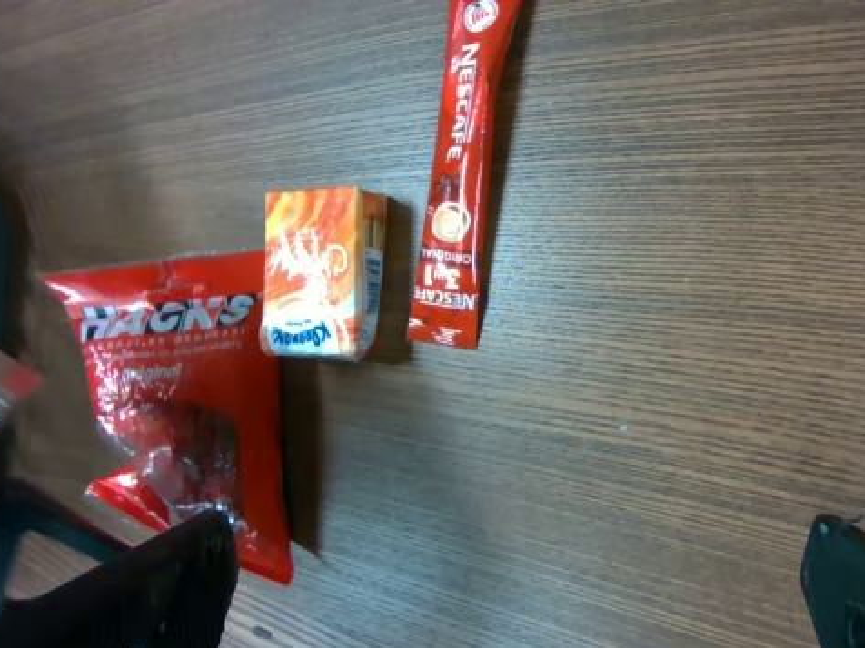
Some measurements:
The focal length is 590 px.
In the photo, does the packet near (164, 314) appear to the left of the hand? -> Yep.
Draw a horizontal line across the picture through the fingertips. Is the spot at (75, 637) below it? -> Yep.
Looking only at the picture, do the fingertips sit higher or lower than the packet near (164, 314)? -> Lower.
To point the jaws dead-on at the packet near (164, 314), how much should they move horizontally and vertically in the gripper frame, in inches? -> Left: 6.6 inches, down: 1.5 inches.
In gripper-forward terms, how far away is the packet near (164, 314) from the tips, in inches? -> ~7.1 inches.
